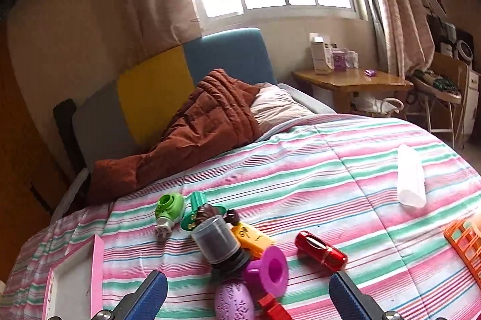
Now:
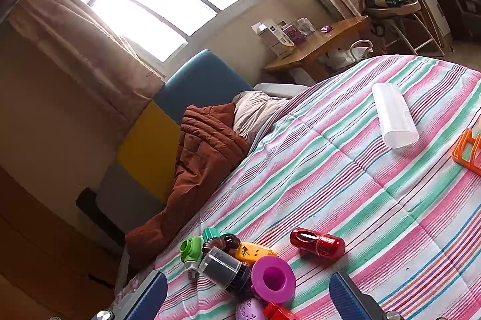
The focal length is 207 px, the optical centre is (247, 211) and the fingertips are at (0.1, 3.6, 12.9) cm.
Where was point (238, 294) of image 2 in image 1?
[226, 274]
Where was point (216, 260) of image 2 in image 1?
[219, 232]
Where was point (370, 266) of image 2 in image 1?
[363, 288]
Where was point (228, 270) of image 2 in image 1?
[227, 246]
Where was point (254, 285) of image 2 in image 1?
[259, 272]
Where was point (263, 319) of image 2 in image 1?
[252, 308]
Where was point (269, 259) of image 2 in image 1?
[276, 250]
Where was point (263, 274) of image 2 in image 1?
[269, 264]
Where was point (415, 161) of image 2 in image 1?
[416, 221]
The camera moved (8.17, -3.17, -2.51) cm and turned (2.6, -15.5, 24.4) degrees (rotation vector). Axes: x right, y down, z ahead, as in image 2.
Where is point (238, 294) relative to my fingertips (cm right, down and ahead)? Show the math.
Same point in image 1: (226, 274)
Lens distortion: small
With the camera's turn undone = (226, 274) rotated by (-2.6, 15.5, -24.4) degrees = (312, 277)
Shift in x = 312 − 238 = 74 px
Pixels from centre = 312 − 247 = 65 px
Depth = (focal length × move right − pixels from centre × move ahead) ÷ shift = (207 × 8.17 − 65 × (-2.51)) ÷ 74 = (1691.19 − (-163.15)) ÷ 74 = 1854.34 ÷ 74 = 25.1 cm
Right of the camera ≈ -1.1 cm
Down from the camera ≈ 10.6 cm
Offset = (right, down, depth) − fingertips = (-1.1, 10.6, 25.1) − (0.1, 3.6, 12.9) = (-1.2, 7.0, 12.2) cm
If I closed now, would that point be between the fingertips? no
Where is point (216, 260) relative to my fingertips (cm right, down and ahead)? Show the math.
Same point in image 1: (219, 232)
Lens distortion: small
With the camera's turn undone = (219, 232) rotated by (-2.6, 15.5, -24.4) degrees = (287, 239)
Shift in x = 287 − 216 = 71 px
Pixels from centre = 287 − 247 = 40 px
Depth = (focal length × move right − pixels from centre × move ahead) ÷ shift = (207 × 8.17 − 40 × (-2.51)) ÷ 71 = (1691.19 − (-100.4)) ÷ 71 = 1791.59 ÷ 71 = 25.2 cm
Right of the camera ≈ -3.9 cm
Down from the camera ≈ 6.1 cm
Offset = (right, down, depth) − fingertips = (-3.9, 6.1, 25.2) − (0.1, 3.6, 12.9) = (-4.0, 2.5, 12.3) cm
If I closed now, would that point be between the fingertips? no
